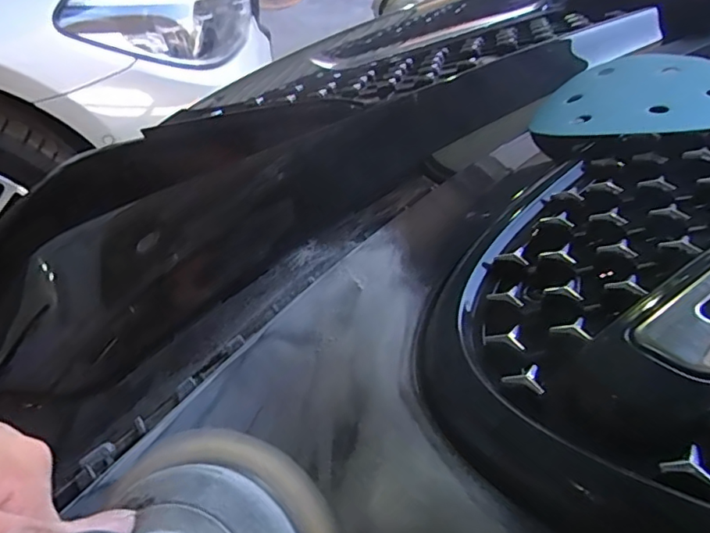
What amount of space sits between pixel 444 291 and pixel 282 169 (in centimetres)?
16.6

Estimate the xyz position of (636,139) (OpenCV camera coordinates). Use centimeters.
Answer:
(14.9, -6.7, 29.5)

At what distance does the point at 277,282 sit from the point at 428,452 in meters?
0.16

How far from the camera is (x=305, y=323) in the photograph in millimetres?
292

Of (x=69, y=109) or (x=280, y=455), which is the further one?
(x=69, y=109)

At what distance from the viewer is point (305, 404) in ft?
0.88

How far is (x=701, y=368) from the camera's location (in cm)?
18.8

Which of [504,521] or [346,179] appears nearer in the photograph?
[504,521]

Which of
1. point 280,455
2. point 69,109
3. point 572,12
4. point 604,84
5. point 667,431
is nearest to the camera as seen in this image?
point 667,431

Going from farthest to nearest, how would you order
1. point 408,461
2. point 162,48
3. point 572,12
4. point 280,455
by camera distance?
point 162,48
point 572,12
point 280,455
point 408,461

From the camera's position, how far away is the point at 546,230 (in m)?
0.27

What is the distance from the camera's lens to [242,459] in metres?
0.24

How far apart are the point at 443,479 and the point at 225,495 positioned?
8.4 cm

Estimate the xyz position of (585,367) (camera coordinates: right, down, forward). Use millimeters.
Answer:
(84, 37, 203)

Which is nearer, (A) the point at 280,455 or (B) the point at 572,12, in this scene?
(A) the point at 280,455

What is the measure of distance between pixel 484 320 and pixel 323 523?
107 millimetres

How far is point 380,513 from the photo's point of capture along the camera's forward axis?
21.8 centimetres

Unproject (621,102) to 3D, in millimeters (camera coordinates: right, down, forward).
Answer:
(152, -93, 318)

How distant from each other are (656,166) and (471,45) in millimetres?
230

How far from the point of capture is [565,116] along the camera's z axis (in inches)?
13.31

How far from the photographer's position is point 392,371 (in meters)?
0.24

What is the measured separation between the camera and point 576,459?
18.7 centimetres

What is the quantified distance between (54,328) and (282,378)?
10.02 inches
